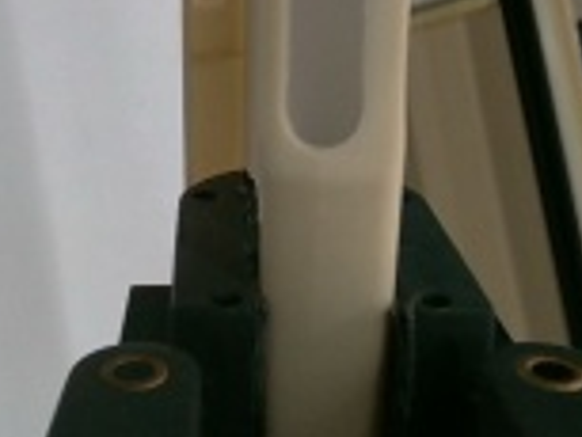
**Please tell me whether the surface at (450, 370) or the surface at (28, 142) is farther from the camera. Format: JSON**
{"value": "surface at (28, 142)"}

**Give me the depth of the surface at (291, 199). Use mm. No need to be exact. Format: JSON**
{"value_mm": 69}

**How far is the surface at (188, 355) located from the surface at (28, 142) in mm? No need to be exact. Format: JSON**
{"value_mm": 210}

**I want to know how far the surface at (485, 62) is from the camera. Use mm. No need to be exact. Format: JSON**
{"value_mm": 1454}

**From the camera, how far is the surface at (568, 138) in mm? No need to be exact. Format: JSON**
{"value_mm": 1366}

**distance camera the surface at (188, 355)
Use mm. No need to be exact. Format: JSON**
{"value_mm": 76}

